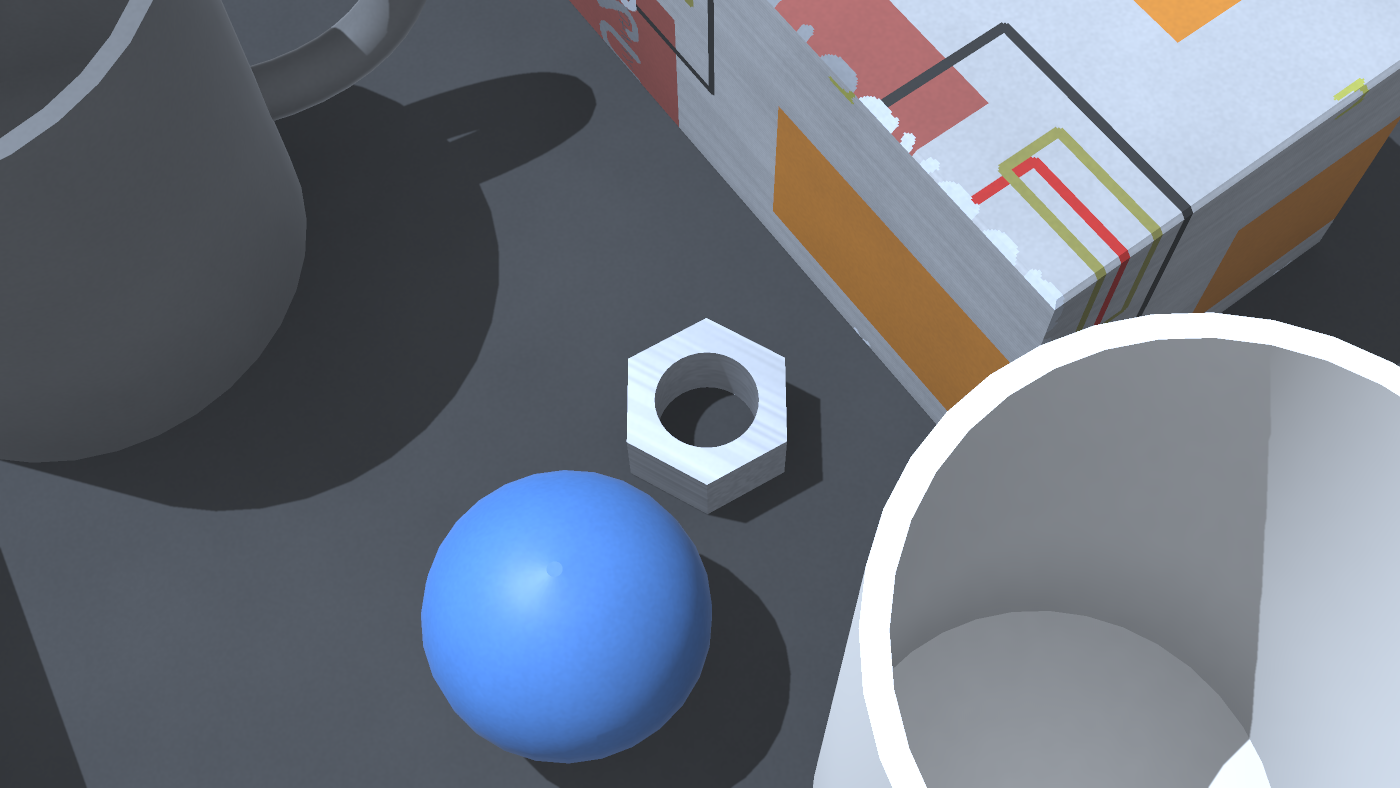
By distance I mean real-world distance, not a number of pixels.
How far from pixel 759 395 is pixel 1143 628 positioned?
70 mm

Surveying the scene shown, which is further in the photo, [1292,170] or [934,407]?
[934,407]

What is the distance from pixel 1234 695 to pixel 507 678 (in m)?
0.111

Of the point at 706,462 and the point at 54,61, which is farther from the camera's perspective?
the point at 54,61

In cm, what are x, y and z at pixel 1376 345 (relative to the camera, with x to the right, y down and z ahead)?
(11.7, -0.8, 28.7)

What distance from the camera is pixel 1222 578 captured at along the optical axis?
9.06 inches

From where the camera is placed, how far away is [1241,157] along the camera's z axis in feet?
0.750

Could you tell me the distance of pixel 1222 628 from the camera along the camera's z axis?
242 millimetres

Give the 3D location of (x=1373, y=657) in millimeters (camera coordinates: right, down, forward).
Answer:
(84, 33, 208)

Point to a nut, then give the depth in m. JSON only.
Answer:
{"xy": [701, 368], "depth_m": 0.279}

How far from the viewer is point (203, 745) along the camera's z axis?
261 millimetres

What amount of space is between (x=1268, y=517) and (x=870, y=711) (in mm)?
75

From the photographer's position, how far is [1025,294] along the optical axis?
0.225 metres

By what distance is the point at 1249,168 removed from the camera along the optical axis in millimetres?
228

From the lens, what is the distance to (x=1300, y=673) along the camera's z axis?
0.754ft

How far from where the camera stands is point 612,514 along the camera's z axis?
0.769ft

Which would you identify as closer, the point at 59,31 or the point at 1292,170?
the point at 1292,170

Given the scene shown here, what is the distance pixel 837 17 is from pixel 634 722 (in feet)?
0.342
